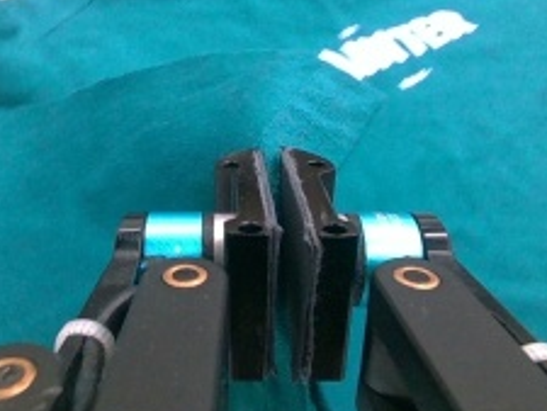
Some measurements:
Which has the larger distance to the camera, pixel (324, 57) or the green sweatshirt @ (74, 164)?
Pixel (324, 57) is farther.

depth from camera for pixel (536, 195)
24.0 centimetres or so.

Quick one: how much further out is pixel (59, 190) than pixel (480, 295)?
11.9 centimetres more distance.

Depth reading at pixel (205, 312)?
Depth: 6.6 centimetres.

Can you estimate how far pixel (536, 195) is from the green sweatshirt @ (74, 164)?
About 19.6 centimetres apart.

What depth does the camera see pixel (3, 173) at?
Approximately 20.2 centimetres.

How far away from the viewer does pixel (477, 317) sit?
Approximately 6.8 centimetres.

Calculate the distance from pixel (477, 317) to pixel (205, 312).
~3.3 centimetres

